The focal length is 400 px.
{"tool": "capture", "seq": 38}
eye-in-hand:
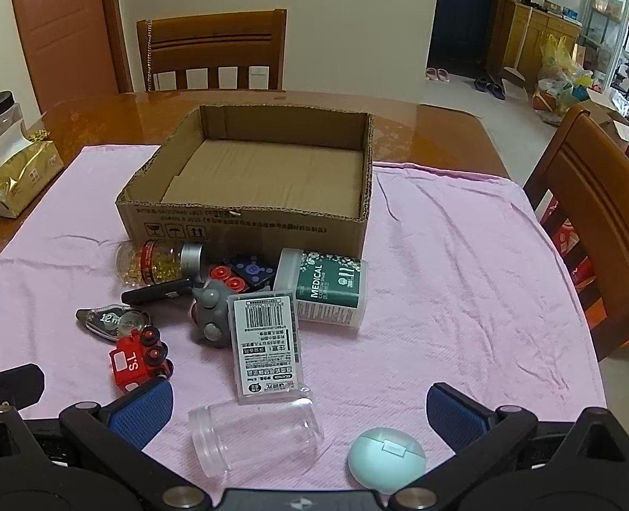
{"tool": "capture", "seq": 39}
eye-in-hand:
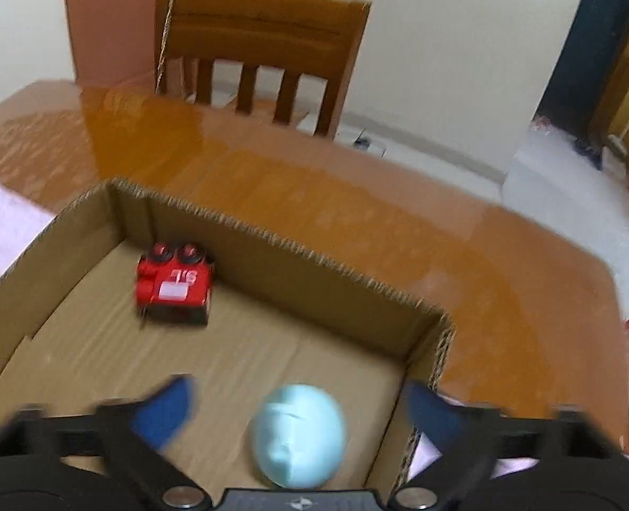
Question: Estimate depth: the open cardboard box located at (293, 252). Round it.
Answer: 23 cm

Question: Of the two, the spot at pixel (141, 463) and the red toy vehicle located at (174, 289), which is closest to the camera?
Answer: the spot at pixel (141, 463)

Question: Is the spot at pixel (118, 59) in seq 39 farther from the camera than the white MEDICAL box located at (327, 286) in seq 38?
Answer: yes

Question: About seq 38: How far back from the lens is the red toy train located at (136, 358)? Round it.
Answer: 29 cm

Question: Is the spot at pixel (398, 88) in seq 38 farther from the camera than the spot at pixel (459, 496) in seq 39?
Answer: yes

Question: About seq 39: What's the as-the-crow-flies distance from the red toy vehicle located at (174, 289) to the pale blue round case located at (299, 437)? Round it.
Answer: 12 cm

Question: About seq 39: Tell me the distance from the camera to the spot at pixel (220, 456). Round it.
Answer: 20 cm

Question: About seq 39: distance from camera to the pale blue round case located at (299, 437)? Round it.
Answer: 18 cm

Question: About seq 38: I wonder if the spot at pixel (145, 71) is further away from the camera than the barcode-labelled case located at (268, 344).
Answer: yes

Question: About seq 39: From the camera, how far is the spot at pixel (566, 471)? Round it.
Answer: 6 cm

